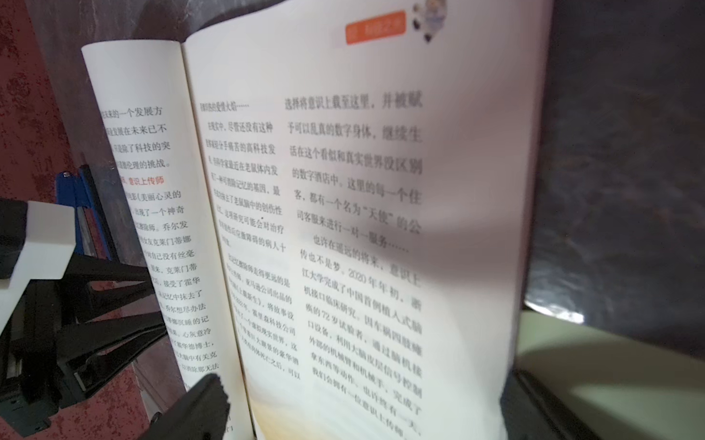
Query: Please report the distance between the lens and the pale green note. Don't guess: give "NOT_FOUND" if it isn't shown.
Result: About 76 mm from the camera.
